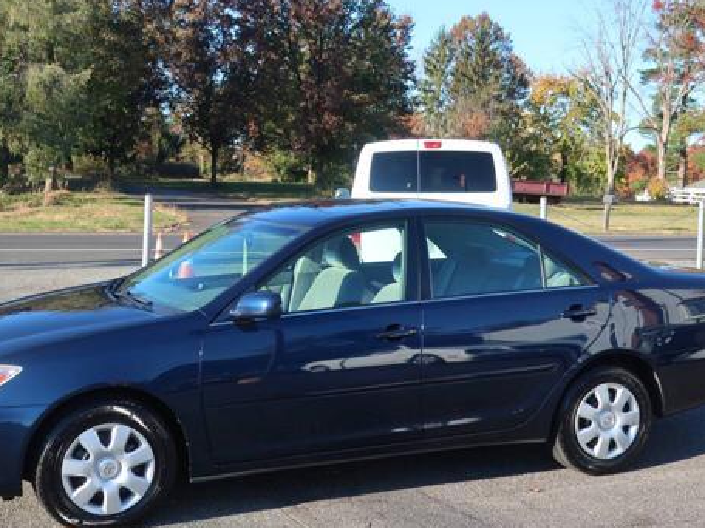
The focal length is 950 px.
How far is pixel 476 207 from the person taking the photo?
18.3 ft

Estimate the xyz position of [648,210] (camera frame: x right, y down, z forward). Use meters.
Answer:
(14.05, -2.53, 45.88)

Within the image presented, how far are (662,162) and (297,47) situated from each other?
26.2m

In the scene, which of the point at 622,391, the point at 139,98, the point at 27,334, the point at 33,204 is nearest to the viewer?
the point at 27,334

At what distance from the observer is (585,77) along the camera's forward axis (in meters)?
41.5

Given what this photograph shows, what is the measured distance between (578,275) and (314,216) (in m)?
1.56

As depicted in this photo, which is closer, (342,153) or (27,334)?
(27,334)

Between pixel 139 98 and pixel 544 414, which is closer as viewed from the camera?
pixel 544 414

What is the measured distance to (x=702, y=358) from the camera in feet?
19.0

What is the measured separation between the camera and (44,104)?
34290 mm

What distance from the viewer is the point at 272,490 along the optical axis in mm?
5138

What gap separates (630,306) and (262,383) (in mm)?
2270

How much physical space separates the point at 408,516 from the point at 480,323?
1095 millimetres

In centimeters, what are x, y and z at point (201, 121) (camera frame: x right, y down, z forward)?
(-852, -808, 5363)

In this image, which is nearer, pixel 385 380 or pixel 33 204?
pixel 385 380

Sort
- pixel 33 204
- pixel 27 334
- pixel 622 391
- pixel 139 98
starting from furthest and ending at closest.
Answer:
1. pixel 139 98
2. pixel 33 204
3. pixel 622 391
4. pixel 27 334

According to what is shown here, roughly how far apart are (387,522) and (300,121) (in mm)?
47409

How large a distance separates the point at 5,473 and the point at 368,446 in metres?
1.79

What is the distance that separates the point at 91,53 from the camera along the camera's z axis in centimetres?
4233

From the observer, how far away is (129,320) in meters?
4.65

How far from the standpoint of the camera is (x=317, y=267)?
5.04 m

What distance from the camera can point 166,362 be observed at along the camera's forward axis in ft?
14.7

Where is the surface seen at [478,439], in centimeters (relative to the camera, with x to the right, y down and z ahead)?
(69, 96, 525)
